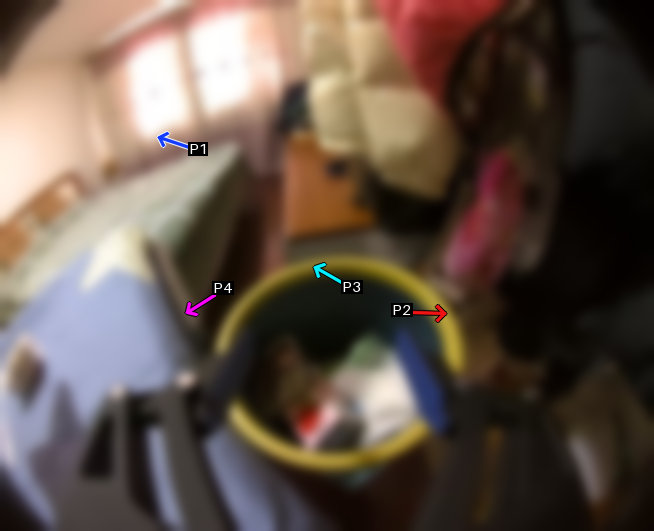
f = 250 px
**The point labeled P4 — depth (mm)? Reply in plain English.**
The camera sees the point labeled P4 at a depth of 517 mm.

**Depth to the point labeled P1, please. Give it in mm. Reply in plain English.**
As far as I can tell, the point labeled P1 is 2291 mm from the camera.

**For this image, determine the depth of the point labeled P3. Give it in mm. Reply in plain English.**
From the viewpoint of this photo, the point labeled P3 is 309 mm away.

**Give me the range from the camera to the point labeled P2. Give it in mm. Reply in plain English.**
The estimated depth of the point labeled P2 from the camera is 231 mm.

